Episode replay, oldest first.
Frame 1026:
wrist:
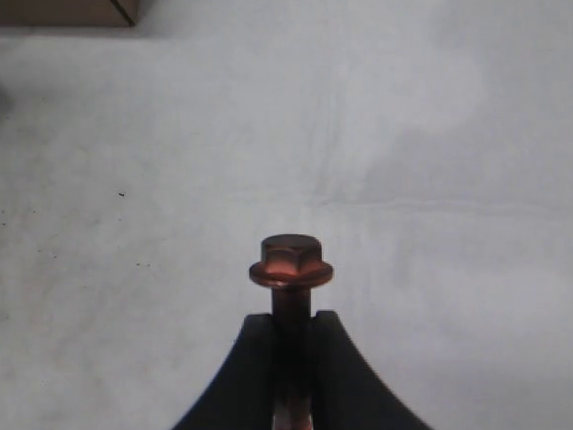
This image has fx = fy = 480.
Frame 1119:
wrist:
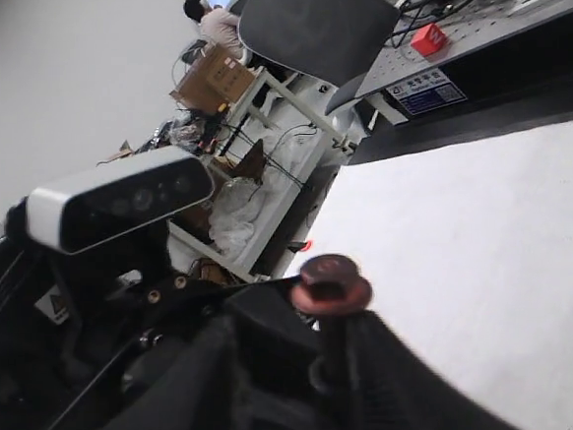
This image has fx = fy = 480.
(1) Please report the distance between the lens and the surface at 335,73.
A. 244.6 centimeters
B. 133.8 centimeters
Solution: B
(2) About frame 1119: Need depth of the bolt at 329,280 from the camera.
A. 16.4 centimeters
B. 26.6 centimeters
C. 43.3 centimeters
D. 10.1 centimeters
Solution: D
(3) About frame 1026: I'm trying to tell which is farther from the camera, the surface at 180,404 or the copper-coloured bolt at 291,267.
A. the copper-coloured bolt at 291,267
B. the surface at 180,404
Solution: B
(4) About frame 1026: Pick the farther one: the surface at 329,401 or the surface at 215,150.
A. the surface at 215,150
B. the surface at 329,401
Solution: A
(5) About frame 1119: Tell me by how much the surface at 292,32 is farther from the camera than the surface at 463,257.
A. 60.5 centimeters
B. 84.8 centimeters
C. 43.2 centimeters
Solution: B
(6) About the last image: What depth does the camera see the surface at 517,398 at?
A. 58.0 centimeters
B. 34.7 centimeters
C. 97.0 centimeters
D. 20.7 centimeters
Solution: B
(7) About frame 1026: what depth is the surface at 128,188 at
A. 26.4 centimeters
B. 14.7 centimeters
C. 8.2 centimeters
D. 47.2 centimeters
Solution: A
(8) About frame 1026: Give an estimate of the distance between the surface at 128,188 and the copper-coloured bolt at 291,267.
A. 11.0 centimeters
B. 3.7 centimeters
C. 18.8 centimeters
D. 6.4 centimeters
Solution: C
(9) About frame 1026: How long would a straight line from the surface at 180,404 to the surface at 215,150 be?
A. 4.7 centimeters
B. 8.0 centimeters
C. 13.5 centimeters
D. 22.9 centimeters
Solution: C
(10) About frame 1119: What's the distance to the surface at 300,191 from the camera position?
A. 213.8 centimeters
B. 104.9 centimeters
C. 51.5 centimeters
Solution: A
